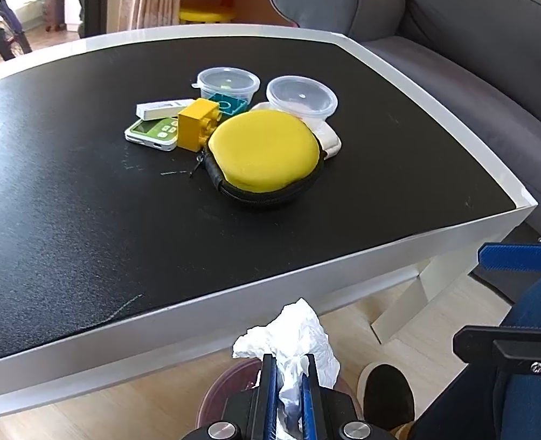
Question: Could you figure out which of the spot at pixel [57, 272] and the spot at pixel [368, 22] is farther away?
Answer: That's the spot at pixel [368, 22].

Question: How far off is the crumpled white tissue from whoever took this picture?
Answer: Depth: 11.5 cm.

Question: I'd like the distance from the camera to the spot at pixel [4, 270].
Answer: Maybe 15.5 cm.

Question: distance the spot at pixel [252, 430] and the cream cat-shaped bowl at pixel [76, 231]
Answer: I can't answer that: there isn't a cream cat-shaped bowl in the photo.

Question: Any grey sofa in view? (yes/no)
Answer: yes

